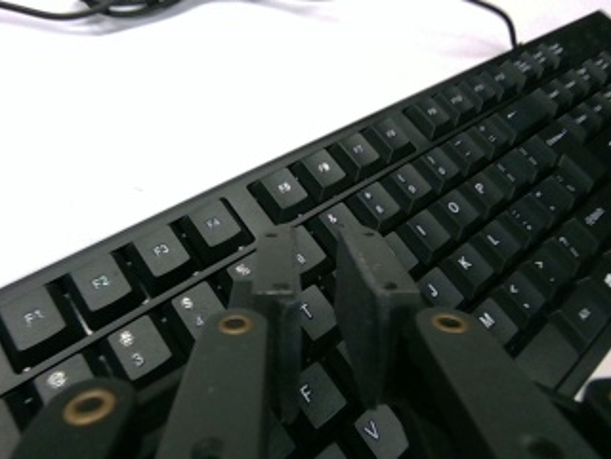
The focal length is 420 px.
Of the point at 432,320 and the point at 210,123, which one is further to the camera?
the point at 210,123

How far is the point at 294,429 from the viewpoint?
0.112 meters

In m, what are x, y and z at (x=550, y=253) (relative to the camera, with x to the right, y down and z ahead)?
(0.096, 0.009, 0.167)

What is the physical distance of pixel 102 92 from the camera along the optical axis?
0.578 feet

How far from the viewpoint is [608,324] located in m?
0.164

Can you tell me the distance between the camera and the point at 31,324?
10.4cm

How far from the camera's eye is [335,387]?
119mm

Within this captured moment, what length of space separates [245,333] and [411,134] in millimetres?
141

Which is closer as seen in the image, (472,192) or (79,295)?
(79,295)

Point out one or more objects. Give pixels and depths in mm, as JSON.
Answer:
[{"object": "letter keys", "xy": [472, 192], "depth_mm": 172}]

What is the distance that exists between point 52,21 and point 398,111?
0.168 metres

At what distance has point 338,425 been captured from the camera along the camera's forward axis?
119 mm

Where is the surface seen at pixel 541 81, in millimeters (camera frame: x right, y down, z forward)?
(129, -82, 234)

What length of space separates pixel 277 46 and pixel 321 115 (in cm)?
5.1

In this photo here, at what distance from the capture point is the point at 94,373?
0.103 metres

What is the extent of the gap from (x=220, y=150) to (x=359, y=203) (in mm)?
66

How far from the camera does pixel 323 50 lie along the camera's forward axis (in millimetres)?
229

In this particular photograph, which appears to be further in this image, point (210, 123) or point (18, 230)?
point (210, 123)
